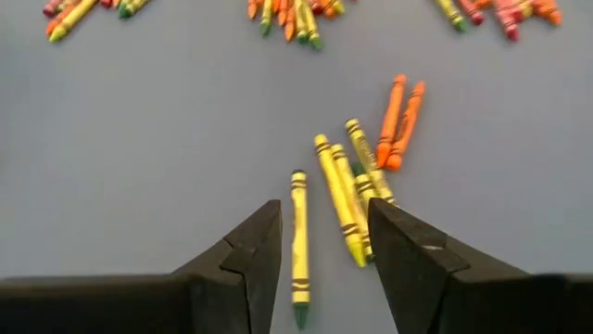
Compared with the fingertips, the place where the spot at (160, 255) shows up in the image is lower.
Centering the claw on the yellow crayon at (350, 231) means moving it 2.1 centimetres to the right and 3.9 centimetres down.
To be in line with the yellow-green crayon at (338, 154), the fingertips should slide 1.8 centimetres to the right.
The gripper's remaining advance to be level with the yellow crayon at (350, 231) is 5.3 centimetres.
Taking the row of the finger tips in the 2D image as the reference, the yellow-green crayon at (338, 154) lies above it.
